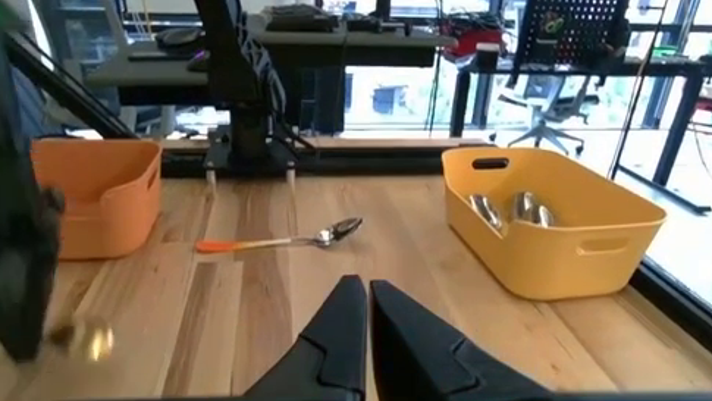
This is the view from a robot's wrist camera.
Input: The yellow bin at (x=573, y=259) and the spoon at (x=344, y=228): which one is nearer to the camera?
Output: yellow bin
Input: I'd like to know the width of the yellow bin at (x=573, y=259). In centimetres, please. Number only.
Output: 21.0
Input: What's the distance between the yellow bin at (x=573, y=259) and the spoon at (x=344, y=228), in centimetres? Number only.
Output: 22.0
